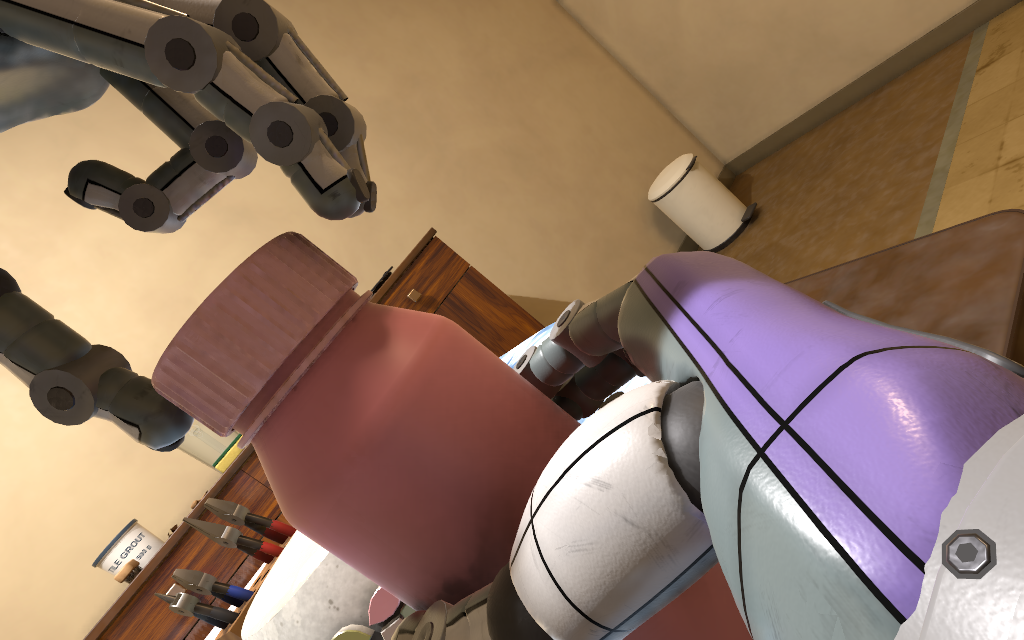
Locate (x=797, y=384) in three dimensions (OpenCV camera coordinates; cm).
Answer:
(3.4, 0.8, 7.0)

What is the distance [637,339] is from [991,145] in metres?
1.89

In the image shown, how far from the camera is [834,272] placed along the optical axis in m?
0.87

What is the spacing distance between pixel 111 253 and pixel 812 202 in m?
2.28

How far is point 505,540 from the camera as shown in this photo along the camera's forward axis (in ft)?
0.45

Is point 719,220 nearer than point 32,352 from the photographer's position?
No

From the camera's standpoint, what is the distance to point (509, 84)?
8.058 feet

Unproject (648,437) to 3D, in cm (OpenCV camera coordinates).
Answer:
(2.0, 1.7, 8.7)

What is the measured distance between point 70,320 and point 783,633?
1986mm

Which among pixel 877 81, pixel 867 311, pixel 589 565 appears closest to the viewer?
pixel 589 565

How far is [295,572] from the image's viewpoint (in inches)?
11.37

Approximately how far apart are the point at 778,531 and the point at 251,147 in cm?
17.7

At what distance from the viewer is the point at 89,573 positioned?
4.888ft

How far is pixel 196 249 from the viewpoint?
1.79m

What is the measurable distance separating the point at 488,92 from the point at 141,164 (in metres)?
1.29

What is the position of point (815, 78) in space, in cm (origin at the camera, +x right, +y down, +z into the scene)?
(123.2, -98.0, 235.9)

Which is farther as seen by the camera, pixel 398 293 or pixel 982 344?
pixel 398 293

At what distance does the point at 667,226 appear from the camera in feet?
8.64

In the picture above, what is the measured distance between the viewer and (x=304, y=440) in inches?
5.31

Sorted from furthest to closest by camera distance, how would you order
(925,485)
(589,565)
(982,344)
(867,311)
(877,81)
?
(877,81), (867,311), (982,344), (589,565), (925,485)

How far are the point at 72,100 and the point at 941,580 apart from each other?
227 millimetres

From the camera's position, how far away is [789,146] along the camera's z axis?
2596mm

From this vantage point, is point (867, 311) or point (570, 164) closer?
point (867, 311)
